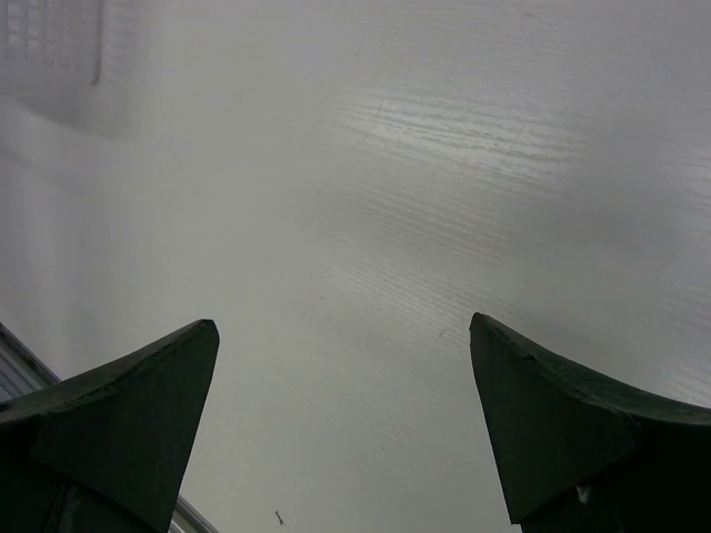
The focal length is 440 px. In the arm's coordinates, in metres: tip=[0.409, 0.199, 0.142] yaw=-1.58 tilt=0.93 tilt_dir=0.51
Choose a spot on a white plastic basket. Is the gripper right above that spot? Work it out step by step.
White plastic basket: at (48, 36)
Where the gripper would land: (460, 285)
Gap right in the picture: about -0.319 m
Gap up in the picture: about 0.187 m
Picture right, in the arm's axes = (cos(yaw), sin(yaw)) = (cos(-1.58), sin(-1.58)) = (-0.009, -1.000)
Picture up, in the arm's axes = (-sin(yaw), cos(yaw)) = (1.000, -0.009)
Move = gap right * picture right + gap up * picture up = -0.319 * (-0.009, -1.000) + 0.187 * (1.000, -0.009) = (0.190, 0.317) m
New position = tip + move = (0.409, 0.199) + (0.190, 0.317) = (0.599, 0.516) m
Distance to move = sqrt(0.190^2 + 0.317^2) = 0.370 m
Lined up (within 0.02 m)? 0.370 >= 0.02, so no
